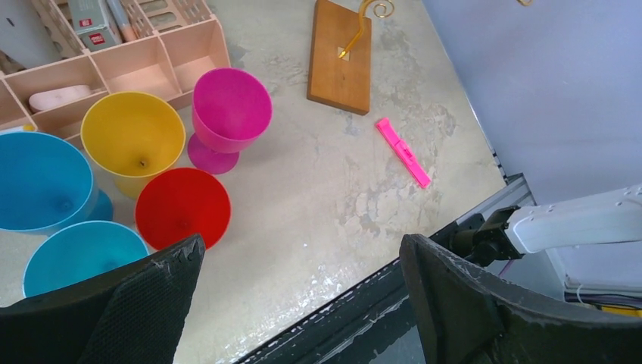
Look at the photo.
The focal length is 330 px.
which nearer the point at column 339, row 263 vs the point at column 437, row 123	The point at column 339, row 263
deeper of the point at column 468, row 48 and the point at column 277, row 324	The point at column 468, row 48
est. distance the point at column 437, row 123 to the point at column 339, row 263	386mm
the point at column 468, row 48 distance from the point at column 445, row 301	819mm
